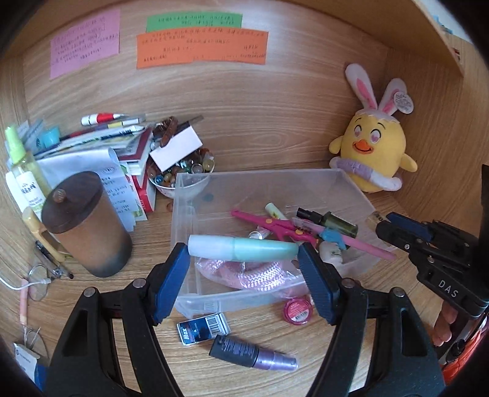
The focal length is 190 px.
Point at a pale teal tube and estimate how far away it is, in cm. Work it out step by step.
Pixel: (241, 248)
Opposite edges: (241, 262), (243, 237)
Apparent span = sqrt((243 - 241)^2 + (262 - 237)^2) = 25 px
Physical span ≈ 1.5 cm
Distance from the camera = focal length * physical span / apparent span = 190 * 1.5 / 25 = 11.4 cm
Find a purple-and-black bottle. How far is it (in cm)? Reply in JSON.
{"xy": [254, 354], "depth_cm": 12.9}
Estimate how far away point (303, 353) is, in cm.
14.4
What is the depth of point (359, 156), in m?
0.310
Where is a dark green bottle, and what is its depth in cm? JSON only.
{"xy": [333, 221], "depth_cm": 23.7}
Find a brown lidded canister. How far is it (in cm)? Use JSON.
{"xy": [86, 223], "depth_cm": 13.1}
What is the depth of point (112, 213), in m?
0.178
